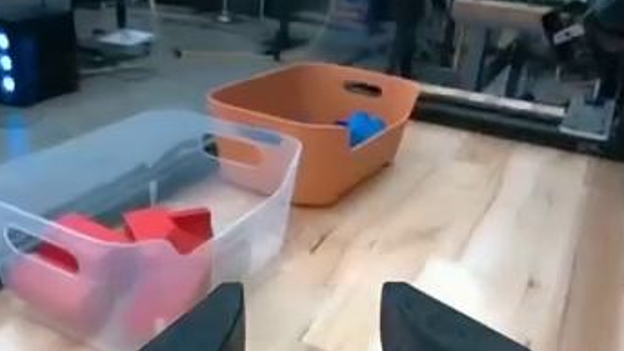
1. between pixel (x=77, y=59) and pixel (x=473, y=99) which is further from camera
Pixel (x=77, y=59)
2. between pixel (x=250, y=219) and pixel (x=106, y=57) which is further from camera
Pixel (x=106, y=57)
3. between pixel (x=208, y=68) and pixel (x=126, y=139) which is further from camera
Pixel (x=208, y=68)
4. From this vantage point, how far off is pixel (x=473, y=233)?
46.7 centimeters
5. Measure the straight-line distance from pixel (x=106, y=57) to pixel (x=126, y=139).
415.9 centimeters
